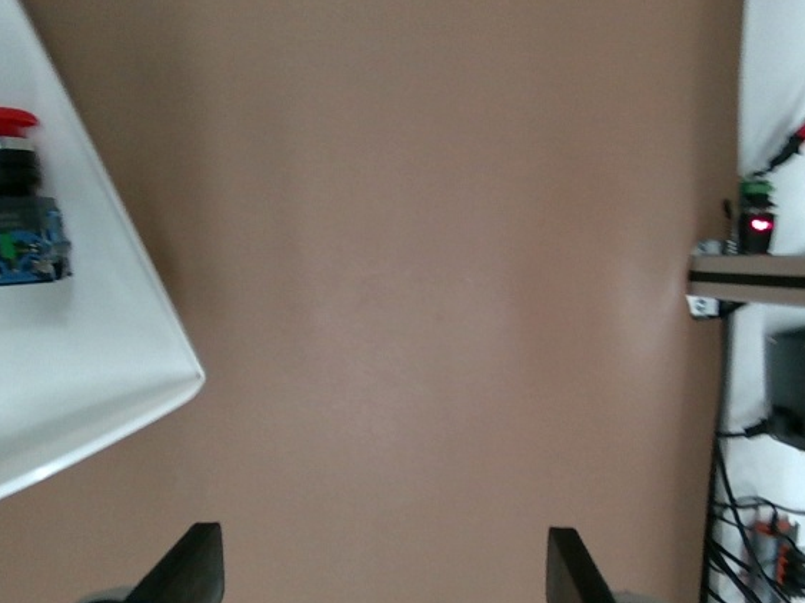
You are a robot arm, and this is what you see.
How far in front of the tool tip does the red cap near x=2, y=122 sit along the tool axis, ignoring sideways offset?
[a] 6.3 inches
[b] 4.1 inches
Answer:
[b]
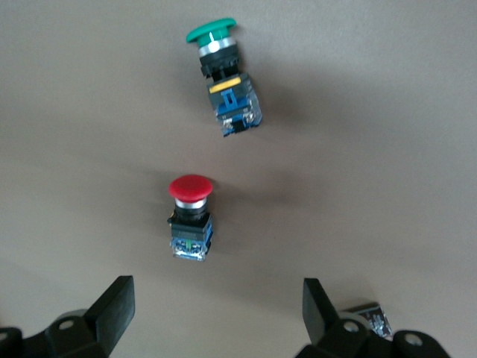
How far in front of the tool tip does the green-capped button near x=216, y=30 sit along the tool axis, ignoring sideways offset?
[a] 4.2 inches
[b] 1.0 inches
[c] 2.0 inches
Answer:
[c]
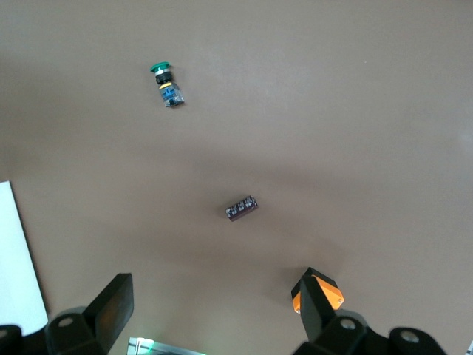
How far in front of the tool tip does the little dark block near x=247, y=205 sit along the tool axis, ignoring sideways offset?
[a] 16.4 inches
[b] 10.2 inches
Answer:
[a]
